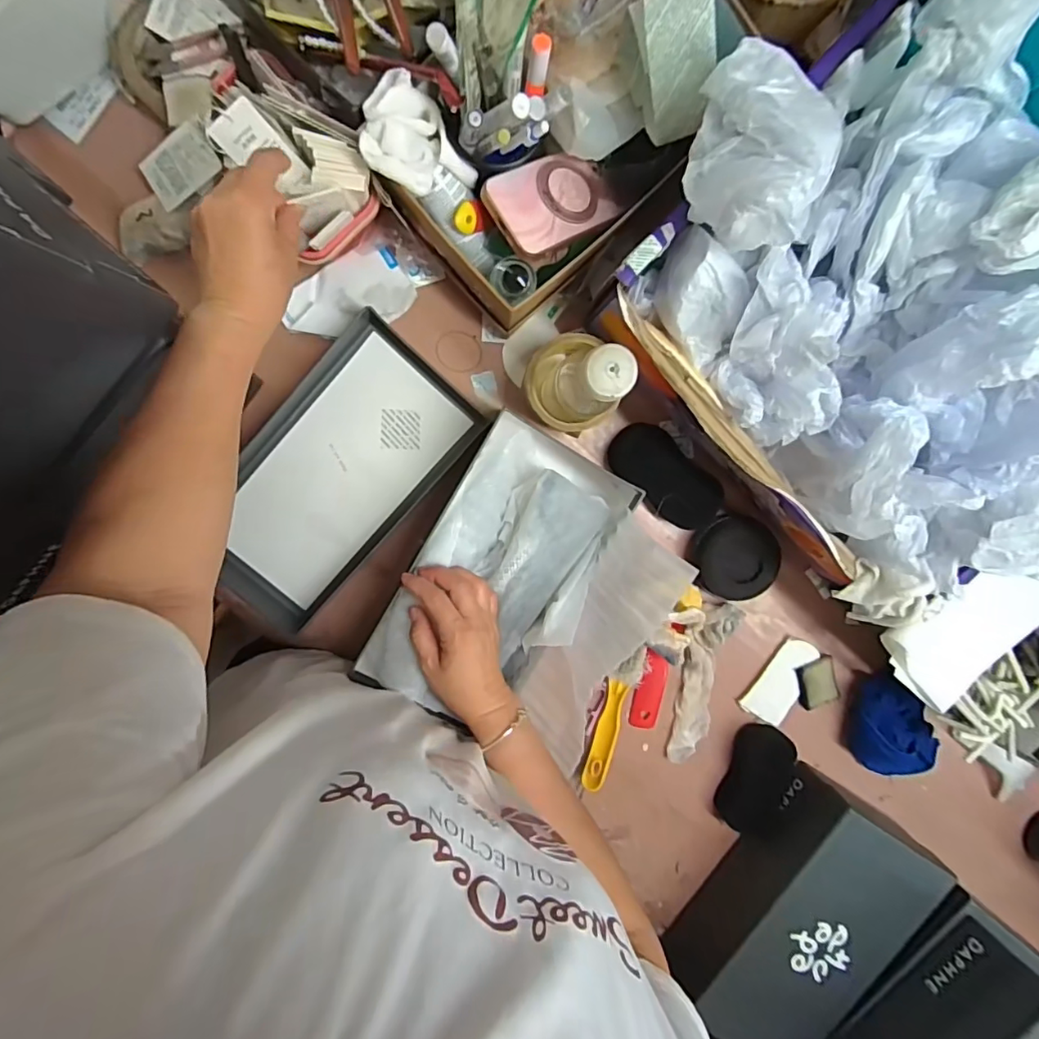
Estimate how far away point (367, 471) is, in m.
0.54
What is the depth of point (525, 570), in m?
0.47
